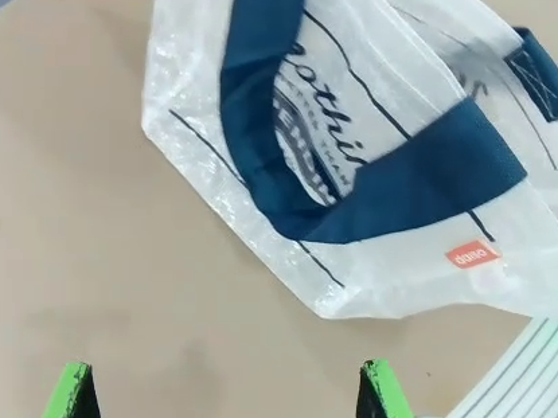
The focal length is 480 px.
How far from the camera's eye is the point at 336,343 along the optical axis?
0.429 m

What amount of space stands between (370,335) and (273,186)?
0.637 feet

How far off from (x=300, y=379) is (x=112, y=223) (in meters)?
0.217

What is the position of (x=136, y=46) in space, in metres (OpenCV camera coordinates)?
(-0.135, -0.159, 0.437)

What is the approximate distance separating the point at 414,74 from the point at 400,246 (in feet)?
0.375

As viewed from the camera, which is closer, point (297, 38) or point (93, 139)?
point (297, 38)

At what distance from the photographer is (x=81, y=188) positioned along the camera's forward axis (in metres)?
0.401

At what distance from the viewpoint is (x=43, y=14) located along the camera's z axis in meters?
0.421

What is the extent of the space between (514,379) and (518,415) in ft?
0.191

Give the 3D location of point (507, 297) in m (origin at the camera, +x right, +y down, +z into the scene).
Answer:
(0.120, 0.045, 0.233)

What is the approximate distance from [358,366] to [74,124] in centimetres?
34.4

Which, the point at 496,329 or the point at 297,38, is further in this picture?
the point at 496,329

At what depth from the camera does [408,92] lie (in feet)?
0.602

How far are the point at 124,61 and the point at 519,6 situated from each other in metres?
0.516

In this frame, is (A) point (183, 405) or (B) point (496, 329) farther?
(B) point (496, 329)

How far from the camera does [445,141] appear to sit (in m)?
0.179

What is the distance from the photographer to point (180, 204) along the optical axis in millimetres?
419

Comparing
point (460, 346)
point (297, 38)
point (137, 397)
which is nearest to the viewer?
point (297, 38)

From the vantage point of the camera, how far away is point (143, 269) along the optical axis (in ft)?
1.317

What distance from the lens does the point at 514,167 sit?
0.533ft

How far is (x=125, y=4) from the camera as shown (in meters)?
0.442

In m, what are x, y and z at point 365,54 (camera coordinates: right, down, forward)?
(0.036, -0.064, 0.192)

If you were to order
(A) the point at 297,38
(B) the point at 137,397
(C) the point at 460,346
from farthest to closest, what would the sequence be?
(C) the point at 460,346
(B) the point at 137,397
(A) the point at 297,38
